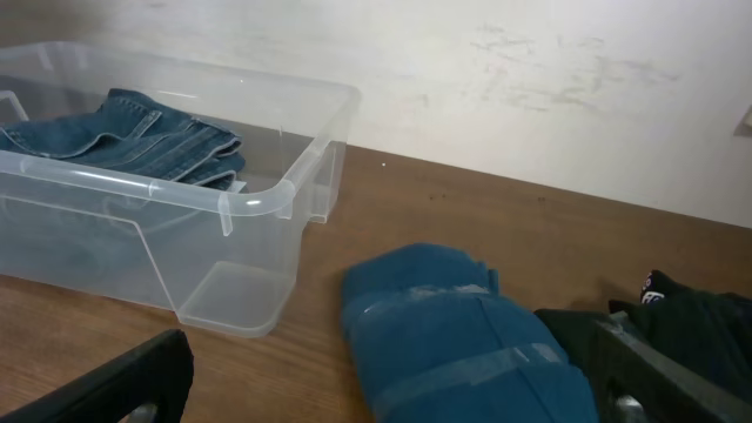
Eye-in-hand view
Along the approach vector, what's the offset from the TCP to the teal garment at x=461, y=358, in cm? Format: JSON
Answer:
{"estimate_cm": 9.6}
How far to the side of the end effector does the teal garment at x=461, y=358 lie, in cm? Format: JSON Positive means right.
Answer:
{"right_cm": 5.2}
Point the gripper at the teal garment at x=461, y=358: going by the camera picture, up or down? Format: JSON
Answer:
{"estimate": "down"}
